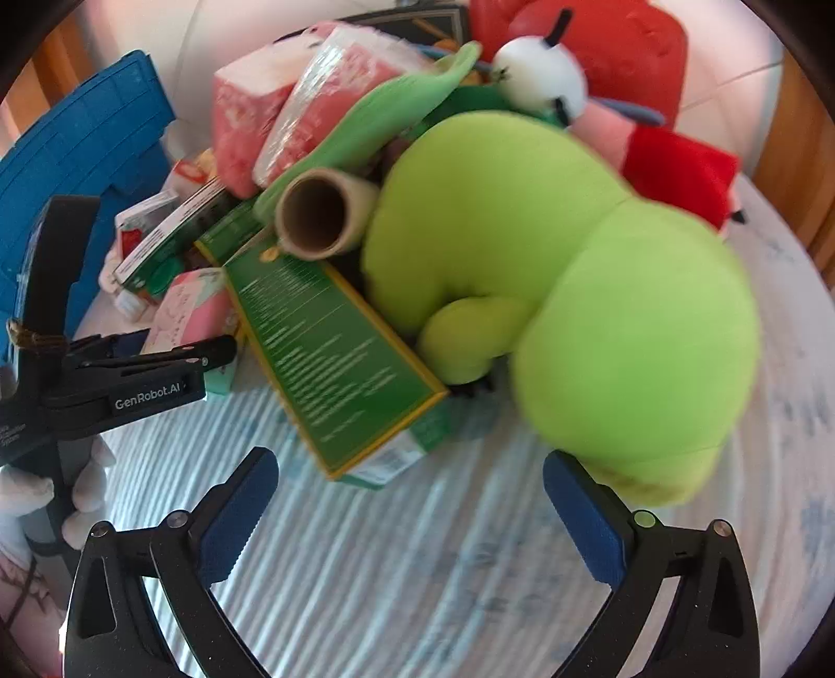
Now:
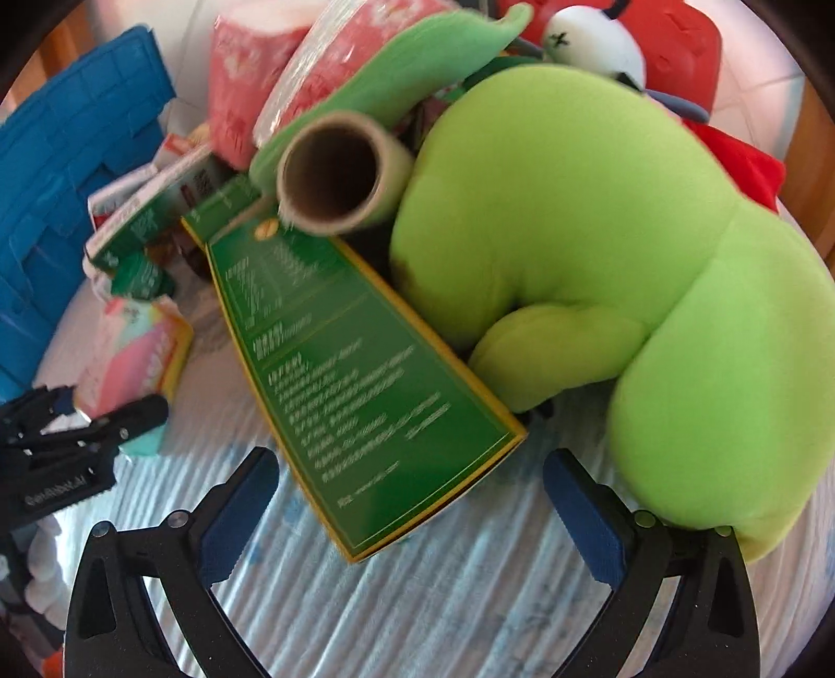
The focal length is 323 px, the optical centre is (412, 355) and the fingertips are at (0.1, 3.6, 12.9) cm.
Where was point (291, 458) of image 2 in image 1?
[294, 411]
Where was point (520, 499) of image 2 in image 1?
[467, 454]
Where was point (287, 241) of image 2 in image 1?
[286, 264]
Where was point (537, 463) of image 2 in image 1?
[482, 426]
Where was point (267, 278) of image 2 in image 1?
[272, 292]
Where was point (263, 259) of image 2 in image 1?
[269, 278]
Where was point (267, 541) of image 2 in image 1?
[274, 496]
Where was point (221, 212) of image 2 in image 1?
[230, 234]
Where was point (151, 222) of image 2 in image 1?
[172, 249]
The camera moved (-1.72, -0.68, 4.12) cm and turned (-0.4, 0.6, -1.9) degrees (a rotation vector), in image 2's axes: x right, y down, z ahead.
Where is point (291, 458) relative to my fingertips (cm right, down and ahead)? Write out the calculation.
In image 1: (294, 411)
Lens distortion: small
Without the rotation = (294, 411) rotated by (0.4, -0.6, 1.9) degrees = (289, 405)
Parallax in y = 405 - 458 = -53 px
Pixels from centre = 405 - 355 = 50 px
Depth = (focal length * move down - pixels from centre * move ahead) / parallax = (323 * (-0.68) - 50 * 4.12) / (-53) = (-219.64 - 206) / (-53) = -425.64 / (-53) = 8.0 cm
Right of the camera ≈ -3.3 cm
Down from the camera ≈ 2.8 cm
From the fingertips = (right, down, depth) - fingertips = (-3.3, 2.8, 8.0) - (0.1, 3.6, 12.9) = (-3.4, -0.8, -4.9) cm
Between the fingers? no
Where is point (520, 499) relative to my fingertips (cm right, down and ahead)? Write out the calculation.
In image 1: (467, 454)
Lens distortion: too large to triangulate
Depth ≈ 11.0 cm
Right of the camera ≈ 4.1 cm
Down from the camera ≈ 5.5 cm
From the fingertips = (right, down, depth) - fingertips = (4.1, 5.5, 11.0) - (0.1, 3.6, 12.9) = (4.0, 1.9, -1.9) cm
Between the fingers? maybe
